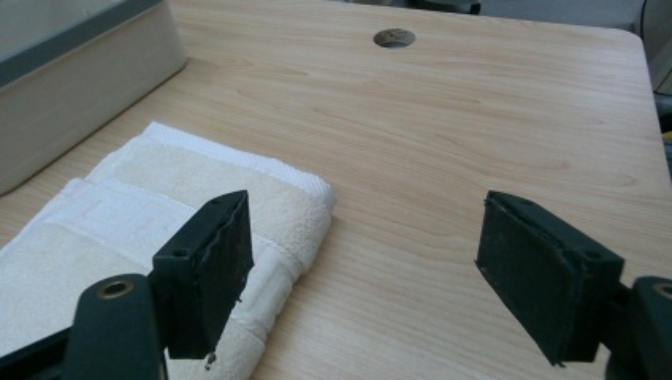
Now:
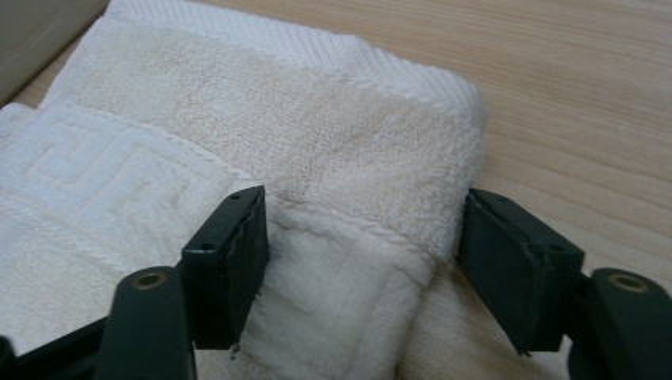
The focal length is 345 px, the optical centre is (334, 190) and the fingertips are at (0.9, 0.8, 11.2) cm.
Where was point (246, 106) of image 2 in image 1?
[215, 185]
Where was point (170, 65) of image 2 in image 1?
[175, 164]
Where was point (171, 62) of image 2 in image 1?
[177, 162]
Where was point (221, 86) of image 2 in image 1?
[203, 175]
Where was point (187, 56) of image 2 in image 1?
[187, 160]
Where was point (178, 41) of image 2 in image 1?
[183, 153]
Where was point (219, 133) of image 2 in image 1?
[197, 198]
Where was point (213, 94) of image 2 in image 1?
[197, 179]
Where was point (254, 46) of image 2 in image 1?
[224, 158]
